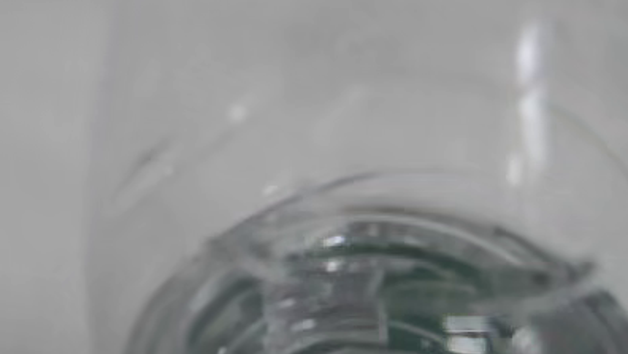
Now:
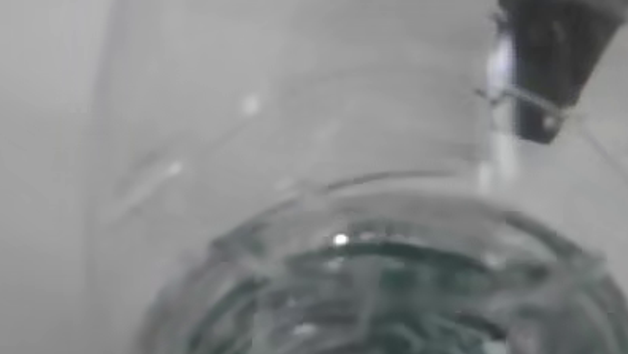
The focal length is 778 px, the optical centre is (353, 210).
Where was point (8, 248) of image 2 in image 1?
out of view
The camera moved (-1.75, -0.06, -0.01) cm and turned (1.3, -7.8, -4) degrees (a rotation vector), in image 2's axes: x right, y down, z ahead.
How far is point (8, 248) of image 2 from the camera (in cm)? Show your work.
In image 1: out of view, so can't triangulate
Depth by eye ~ 21.2 cm
